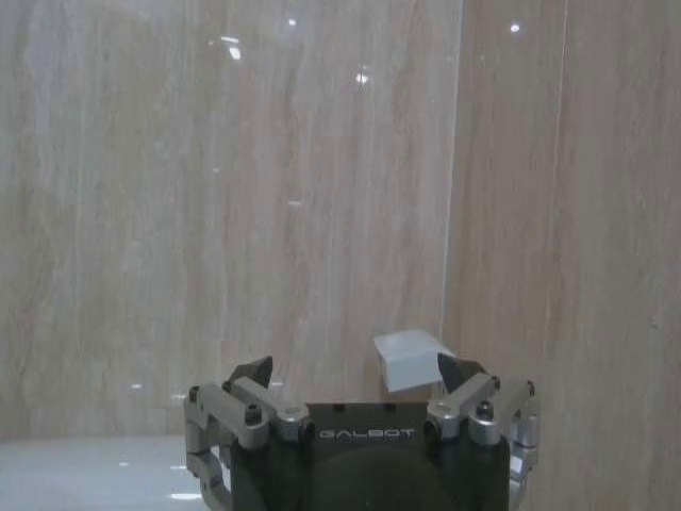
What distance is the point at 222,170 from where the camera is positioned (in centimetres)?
52.7

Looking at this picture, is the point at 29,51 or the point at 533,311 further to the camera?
the point at 29,51

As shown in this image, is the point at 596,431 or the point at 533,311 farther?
the point at 533,311

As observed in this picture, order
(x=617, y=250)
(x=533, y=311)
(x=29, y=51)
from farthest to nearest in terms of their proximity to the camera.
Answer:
(x=29, y=51), (x=533, y=311), (x=617, y=250)

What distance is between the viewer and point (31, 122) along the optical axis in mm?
490

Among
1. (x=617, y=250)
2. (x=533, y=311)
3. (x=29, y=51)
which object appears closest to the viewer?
(x=617, y=250)

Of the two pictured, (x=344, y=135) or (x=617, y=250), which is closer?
(x=617, y=250)

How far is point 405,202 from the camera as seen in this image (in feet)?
1.85

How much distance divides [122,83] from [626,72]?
2.059 feet

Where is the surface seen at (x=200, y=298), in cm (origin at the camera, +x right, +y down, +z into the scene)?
(-21.4, 3.9, 51.1)

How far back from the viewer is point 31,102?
1.612 ft

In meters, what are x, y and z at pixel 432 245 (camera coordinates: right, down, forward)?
(0.142, -0.022, 0.568)

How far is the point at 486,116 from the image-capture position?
0.56 m

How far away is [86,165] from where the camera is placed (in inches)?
19.62

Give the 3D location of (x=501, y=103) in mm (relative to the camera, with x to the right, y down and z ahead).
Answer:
(235, -179, 520)

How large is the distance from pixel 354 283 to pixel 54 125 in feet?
1.54

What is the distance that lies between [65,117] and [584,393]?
71.3 centimetres

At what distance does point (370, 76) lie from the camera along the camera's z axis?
1.866 ft

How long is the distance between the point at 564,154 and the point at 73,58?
26.37 inches

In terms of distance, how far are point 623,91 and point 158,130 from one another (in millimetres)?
576

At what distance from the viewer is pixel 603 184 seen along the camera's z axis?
13.43 inches

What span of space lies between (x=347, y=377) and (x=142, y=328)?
30.5 centimetres

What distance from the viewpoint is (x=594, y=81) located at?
0.36 m
